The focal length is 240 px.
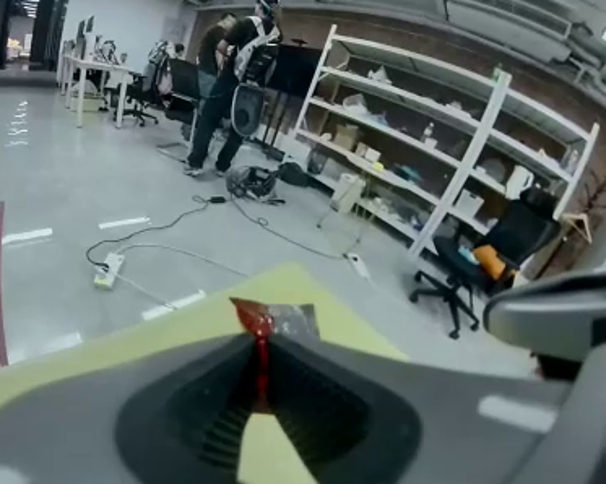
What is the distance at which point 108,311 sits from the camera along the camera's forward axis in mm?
739

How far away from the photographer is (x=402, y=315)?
1554 millimetres

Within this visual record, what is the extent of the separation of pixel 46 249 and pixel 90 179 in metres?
0.774

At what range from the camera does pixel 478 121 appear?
2.325m

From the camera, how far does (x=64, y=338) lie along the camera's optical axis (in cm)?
57.1

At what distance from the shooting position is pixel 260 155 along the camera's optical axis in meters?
3.358

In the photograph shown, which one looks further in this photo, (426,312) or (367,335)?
(426,312)

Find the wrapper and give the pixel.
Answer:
(275, 319)

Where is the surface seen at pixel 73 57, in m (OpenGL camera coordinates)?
(-2.714, 2.224, -1.654)

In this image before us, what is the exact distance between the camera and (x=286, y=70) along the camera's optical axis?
10.041 ft

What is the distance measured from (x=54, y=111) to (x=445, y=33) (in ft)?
16.713

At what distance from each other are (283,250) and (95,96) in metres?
3.526

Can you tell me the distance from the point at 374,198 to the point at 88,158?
2.909 meters

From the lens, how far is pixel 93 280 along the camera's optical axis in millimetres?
793

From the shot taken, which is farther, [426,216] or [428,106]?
[426,216]

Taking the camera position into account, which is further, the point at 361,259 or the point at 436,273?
the point at 436,273

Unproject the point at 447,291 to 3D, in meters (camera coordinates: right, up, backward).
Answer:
(1.079, -0.381, -1.756)

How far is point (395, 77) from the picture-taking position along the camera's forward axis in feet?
8.702
